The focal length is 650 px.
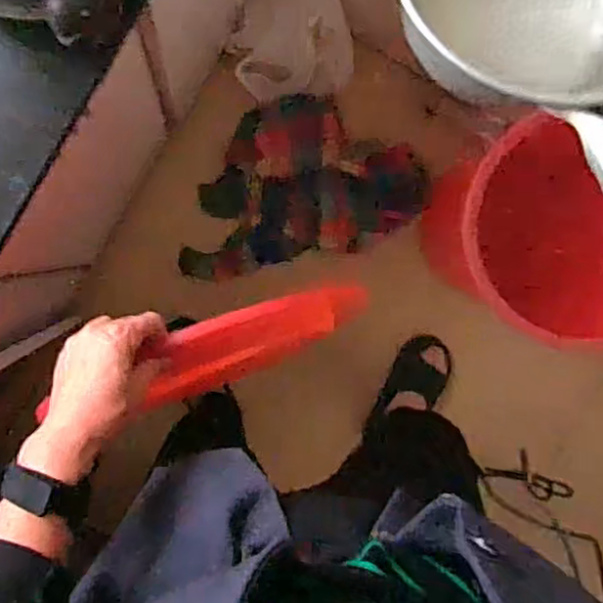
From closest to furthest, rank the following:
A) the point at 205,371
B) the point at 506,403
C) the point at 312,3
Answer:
the point at 205,371
the point at 312,3
the point at 506,403

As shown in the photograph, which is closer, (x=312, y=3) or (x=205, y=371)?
(x=205, y=371)

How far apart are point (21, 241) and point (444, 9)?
2.168 ft

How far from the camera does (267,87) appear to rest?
133.4 cm

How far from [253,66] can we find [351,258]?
0.464m

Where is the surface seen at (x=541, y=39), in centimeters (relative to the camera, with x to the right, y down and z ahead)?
(16.3, -18.7, 49.3)

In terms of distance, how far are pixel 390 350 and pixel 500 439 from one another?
27.8 cm

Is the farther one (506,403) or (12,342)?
(506,403)

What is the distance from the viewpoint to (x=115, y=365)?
0.486m

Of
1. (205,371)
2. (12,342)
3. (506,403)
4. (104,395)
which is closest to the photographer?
(104,395)

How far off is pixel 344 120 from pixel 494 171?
389mm

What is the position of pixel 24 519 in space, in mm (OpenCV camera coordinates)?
(-187, 145, 416)

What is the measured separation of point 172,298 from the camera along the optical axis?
4.916ft

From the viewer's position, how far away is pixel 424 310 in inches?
58.89

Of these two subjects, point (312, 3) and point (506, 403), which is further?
point (506, 403)

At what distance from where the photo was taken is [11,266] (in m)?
0.865

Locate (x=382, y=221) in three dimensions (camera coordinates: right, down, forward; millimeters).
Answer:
(159, -179, 1460)

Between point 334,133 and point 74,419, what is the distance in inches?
41.63

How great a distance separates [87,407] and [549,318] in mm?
860

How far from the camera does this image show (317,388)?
1514 millimetres

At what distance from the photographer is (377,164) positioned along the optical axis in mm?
1430

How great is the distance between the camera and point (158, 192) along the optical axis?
55.90 inches

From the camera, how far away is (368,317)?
1.520 meters
